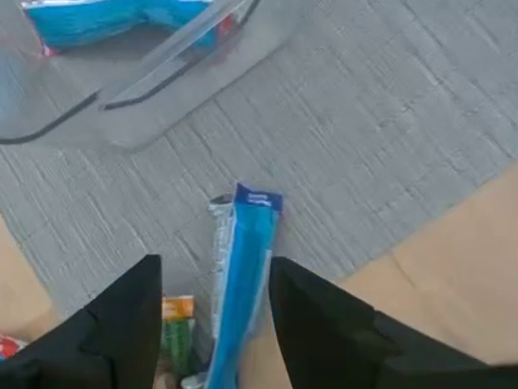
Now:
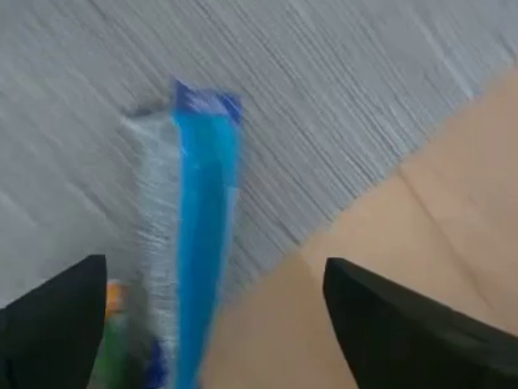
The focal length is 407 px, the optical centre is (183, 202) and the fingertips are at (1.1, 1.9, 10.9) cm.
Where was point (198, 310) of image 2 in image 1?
[240, 319]
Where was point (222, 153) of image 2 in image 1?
[263, 227]
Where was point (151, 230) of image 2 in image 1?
[217, 268]
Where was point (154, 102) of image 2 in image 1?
[228, 194]
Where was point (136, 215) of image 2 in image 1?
[210, 259]
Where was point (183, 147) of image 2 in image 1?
[237, 220]
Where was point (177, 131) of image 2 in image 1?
[234, 210]
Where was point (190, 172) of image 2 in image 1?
[238, 235]
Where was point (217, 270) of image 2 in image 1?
[253, 298]
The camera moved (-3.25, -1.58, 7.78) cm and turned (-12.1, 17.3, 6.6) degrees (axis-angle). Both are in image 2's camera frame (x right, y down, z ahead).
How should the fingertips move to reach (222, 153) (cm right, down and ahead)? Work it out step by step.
Match in image 1: (263, 227)
Lens distortion: small
Without the rotation = (263, 227) rotated by (12.1, -17.3, -6.6) degrees = (136, 138)
Disparity in x = 136 - 222 = -86 px
Pixels from centre = 136 - 183 = -47 px
Depth = (focal length * move right - pixels from centre * move ahead) / disparity = (407 * (-3.25) - (-47) * 7.78) / (-86) = (-1322.75 - (-365.66)) / (-86) = -957.09 / (-86) = 11.1 cm
Right of the camera = (x - centre x) * depth / focal length = (222 - 183) * 11.1 / 407 = 1.1 cm
Down from the camera = (y - centre y) * depth / focal length = (153 - 202) * 11.1 / 407 = -1.3 cm
From the fingertips = (right, down, depth) - fingertips = (1.1, -1.3, 11.1) - (1.1, 1.9, 10.9) = (0.0, -3.2, 0.2) cm
Between the fingers? no
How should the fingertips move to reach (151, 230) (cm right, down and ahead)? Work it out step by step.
Match in image 1: (217, 268)
Lens distortion: small
Without the rotation = (217, 268) rotated by (12.1, -17.3, -6.6) degrees = (95, 184)
Disparity in x = 95 - 151 = -56 px
Pixels from centre = 95 - 183 = -88 px
Depth = (focal length * move right - pixels from centre * move ahead) / disparity = (407 * (-3.25) - (-88) * 7.78) / (-56) = (-1322.75 - (-684.64)) / (-56) = -638.11 / (-56) = 11.4 cm
Right of the camera = (x - centre x) * depth / focal length = (151 - 183) * 11.4 / 407 = -0.9 cm
Down from the camera = (y - centre y) * depth / focal length = (230 - 202) * 11.4 / 407 = 0.8 cm
From the fingertips = (right, down, depth) - fingertips = (-0.9, 0.8, 11.4) - (1.1, 1.9, 10.9) = (-2.0, -1.1, 0.5) cm
Between the fingers? maybe
